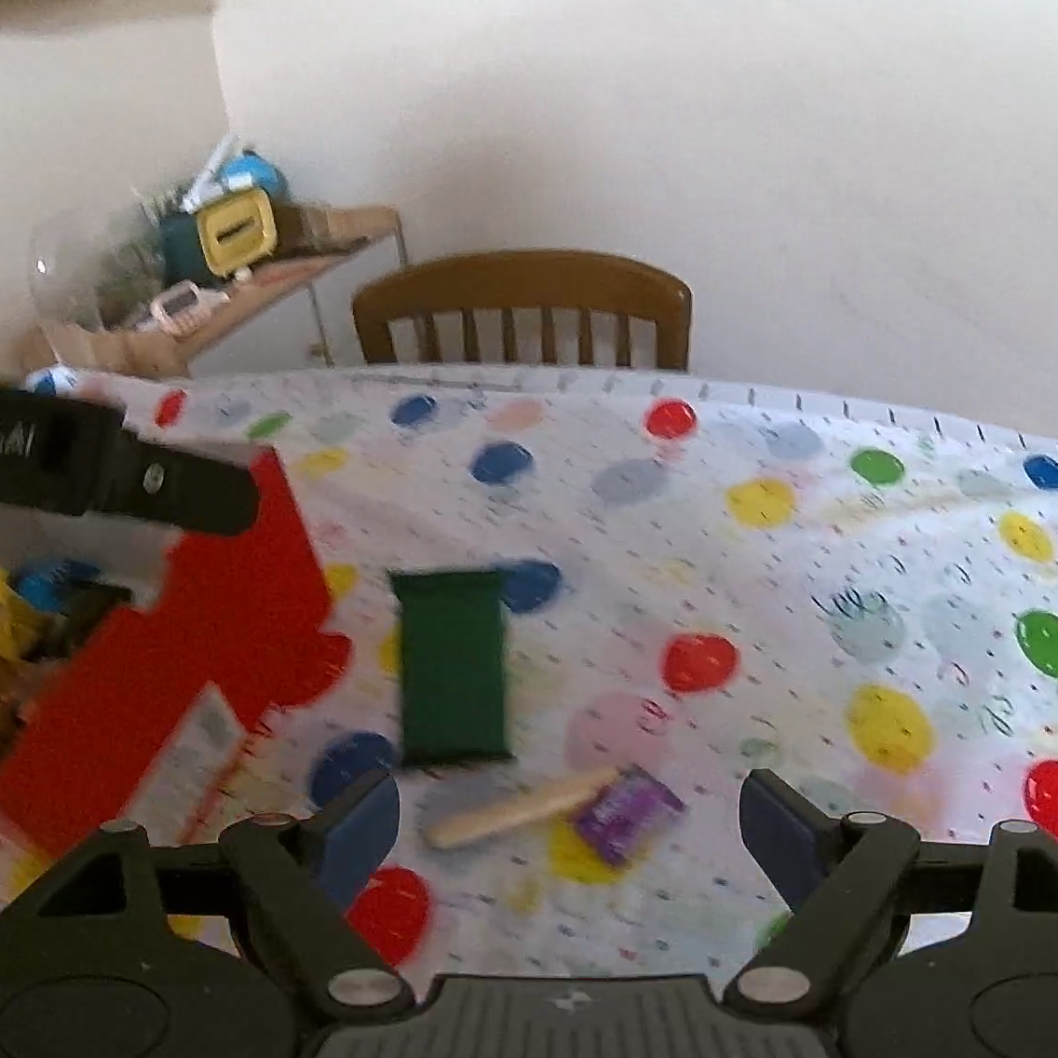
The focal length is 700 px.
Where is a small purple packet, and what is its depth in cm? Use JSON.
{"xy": [625, 815], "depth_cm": 26.2}
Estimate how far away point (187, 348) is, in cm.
69.9
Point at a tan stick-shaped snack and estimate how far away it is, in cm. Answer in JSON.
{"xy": [522, 810], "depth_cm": 26.7}
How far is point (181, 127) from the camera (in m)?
0.863
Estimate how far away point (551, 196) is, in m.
1.002
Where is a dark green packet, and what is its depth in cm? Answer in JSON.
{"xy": [451, 666], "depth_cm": 29.5}
